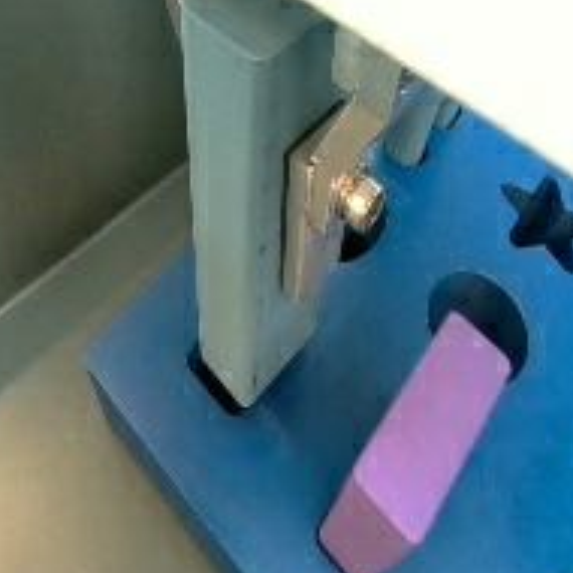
- Check if the point at (7, 514) is closer to camera than the point at (197, 110).
- No
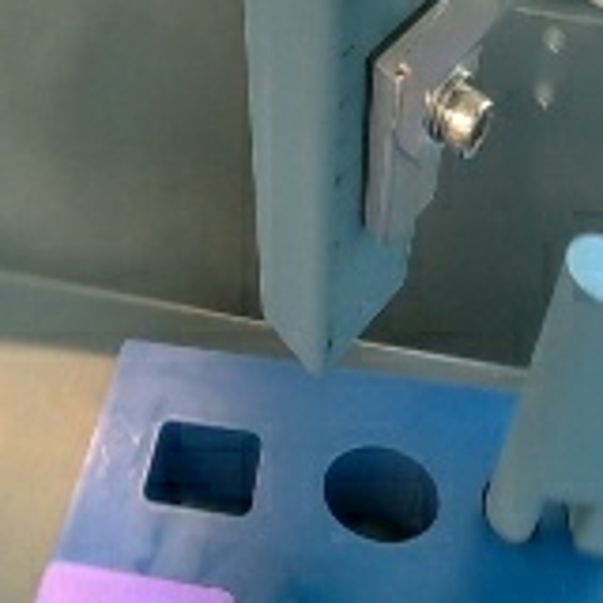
- Check if the point at (521, 212) is closer to camera than the point at (212, 567).
- No
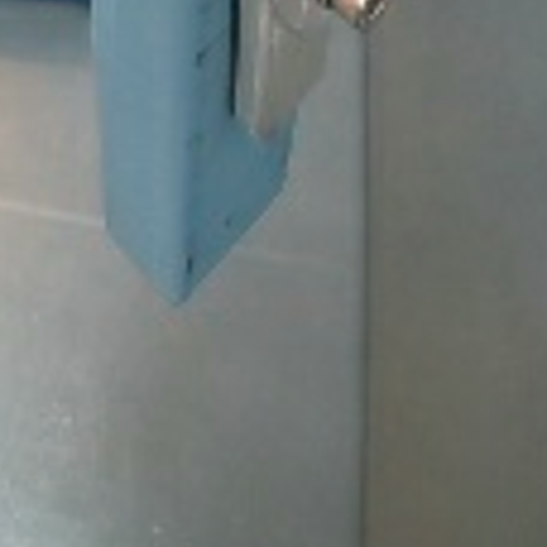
- Check if the point at (112, 319) is closer to camera than the point at (501, 520).
- No
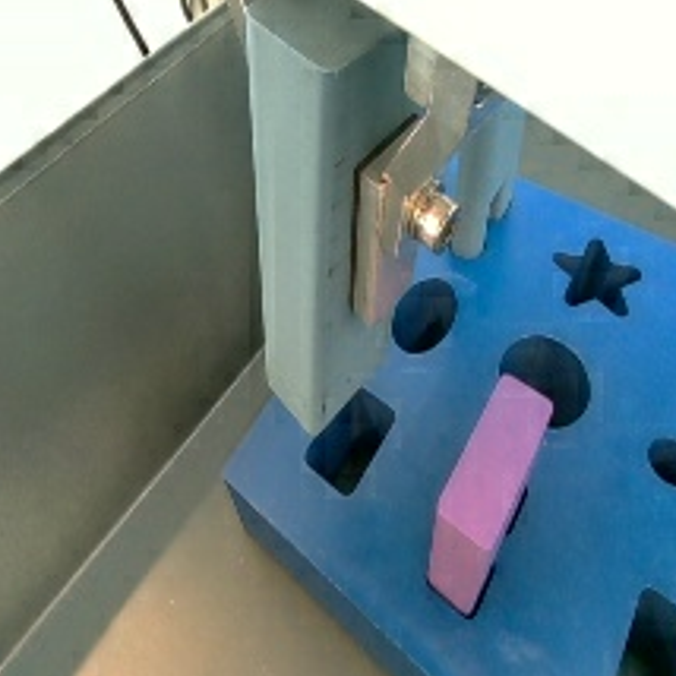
- Check if the point at (140, 567) is closer to camera than the point at (538, 519).
- No
